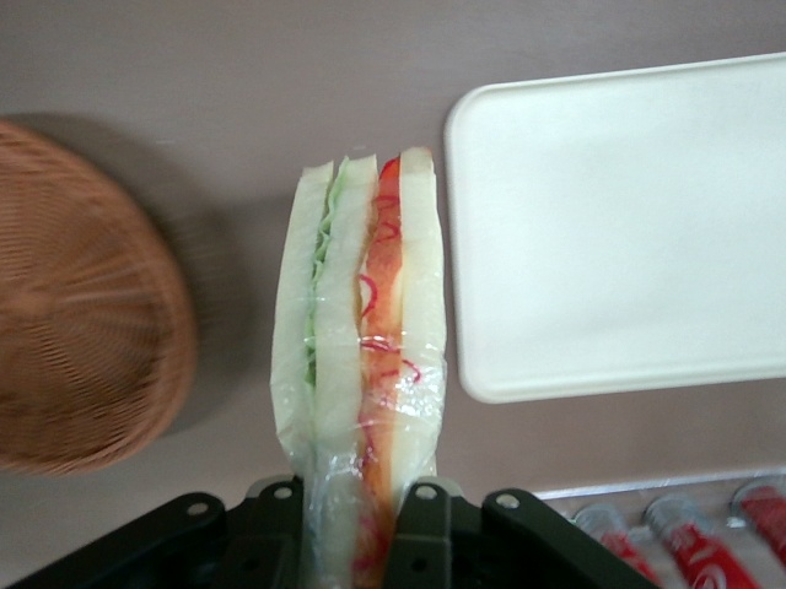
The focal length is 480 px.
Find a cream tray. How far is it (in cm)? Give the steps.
Pixel: (625, 226)
Opposite edges: (609, 72), (638, 389)
Size in pixels = √((638 − 609)² + (389 − 72)²) = 318 px
True size ≈ 27.2 cm
Distance = focal length × true size ÷ size in pixels = 480 × 27.2 ÷ 318 = 41.1 cm
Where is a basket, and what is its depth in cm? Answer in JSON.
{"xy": [73, 308], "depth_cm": 39.4}
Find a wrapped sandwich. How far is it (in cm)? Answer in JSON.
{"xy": [362, 357], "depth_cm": 12.9}
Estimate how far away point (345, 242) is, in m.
0.152
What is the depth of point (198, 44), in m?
0.336
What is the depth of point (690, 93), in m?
0.348
